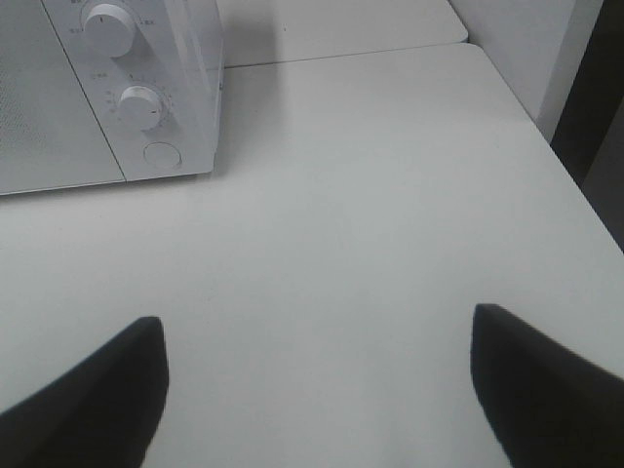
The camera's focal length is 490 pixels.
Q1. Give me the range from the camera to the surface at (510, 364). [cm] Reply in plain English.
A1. The camera depth at the surface at (510, 364) is 9.9 cm.

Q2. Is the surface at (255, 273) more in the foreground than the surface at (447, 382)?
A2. no

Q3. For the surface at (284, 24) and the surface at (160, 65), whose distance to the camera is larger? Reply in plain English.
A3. Between the surface at (284, 24) and the surface at (160, 65), the object deeper in the scene is the surface at (284, 24).

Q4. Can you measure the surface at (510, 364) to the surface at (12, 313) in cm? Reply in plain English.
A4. The distance of the surface at (510, 364) from the surface at (12, 313) is about 42.6 cm.

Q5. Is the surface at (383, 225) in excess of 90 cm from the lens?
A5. no

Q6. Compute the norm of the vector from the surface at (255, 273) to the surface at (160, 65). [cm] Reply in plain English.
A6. The distance from the surface at (255, 273) to the surface at (160, 65) is 20.0 cm.

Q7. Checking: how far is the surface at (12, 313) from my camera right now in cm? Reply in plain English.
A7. The distance between the lens and the surface at (12, 313) is 40.8 cm.

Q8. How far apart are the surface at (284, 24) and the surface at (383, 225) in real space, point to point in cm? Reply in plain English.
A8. The estimated distance from the surface at (383, 225) to the surface at (284, 24) is 44.0 cm.

